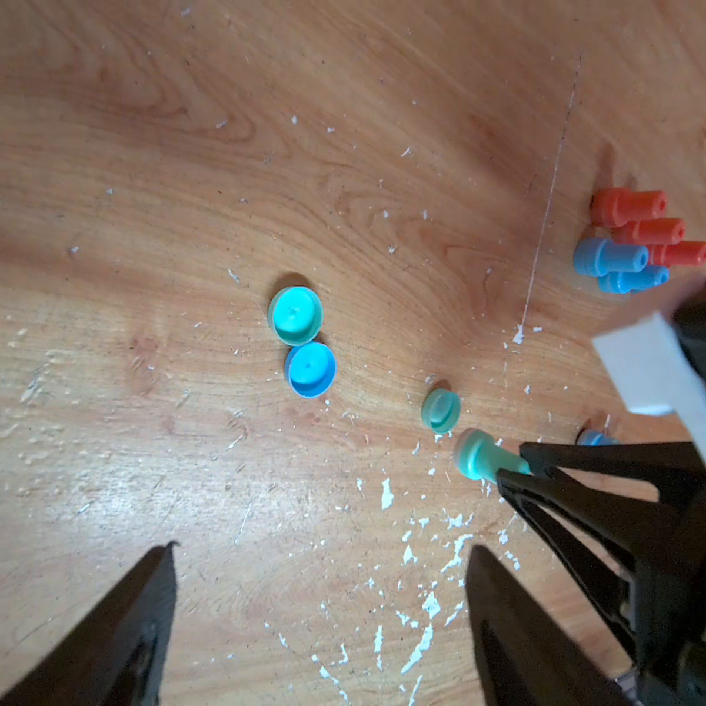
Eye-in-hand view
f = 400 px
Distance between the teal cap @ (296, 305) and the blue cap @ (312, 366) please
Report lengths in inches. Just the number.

1.2

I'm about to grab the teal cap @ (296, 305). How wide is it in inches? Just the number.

1.1

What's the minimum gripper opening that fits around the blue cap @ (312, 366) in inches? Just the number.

1.1

